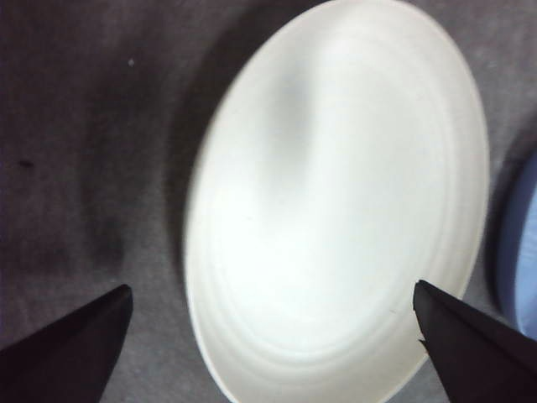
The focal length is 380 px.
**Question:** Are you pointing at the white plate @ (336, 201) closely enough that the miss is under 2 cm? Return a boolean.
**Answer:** false

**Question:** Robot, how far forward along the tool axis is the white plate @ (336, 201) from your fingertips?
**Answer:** 3.1 in

